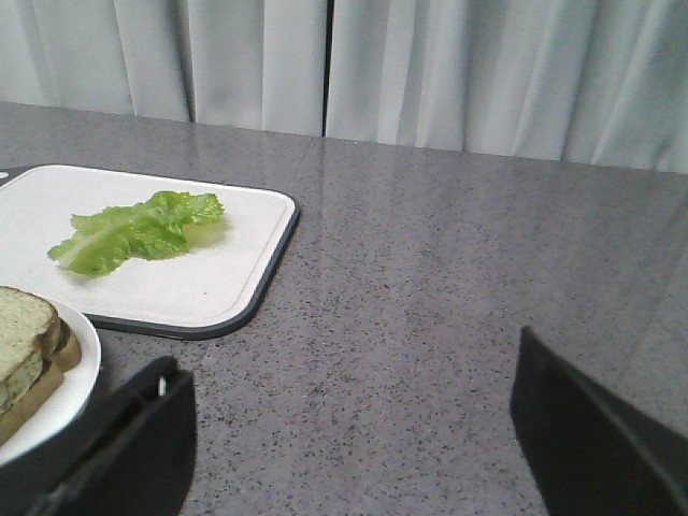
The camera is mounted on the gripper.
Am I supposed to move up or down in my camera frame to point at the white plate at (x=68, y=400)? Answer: Go down to aim at the white plate at (x=68, y=400).
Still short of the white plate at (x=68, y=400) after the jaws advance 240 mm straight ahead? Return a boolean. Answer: false
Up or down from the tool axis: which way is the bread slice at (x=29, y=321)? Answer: To aim directly at the bread slice at (x=29, y=321), the end effector must shift, in its own frame, down.
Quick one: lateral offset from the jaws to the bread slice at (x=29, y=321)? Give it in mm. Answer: That's 197 mm left.
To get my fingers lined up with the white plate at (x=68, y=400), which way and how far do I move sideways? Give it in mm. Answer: 168 mm left to line up with the white plate at (x=68, y=400).
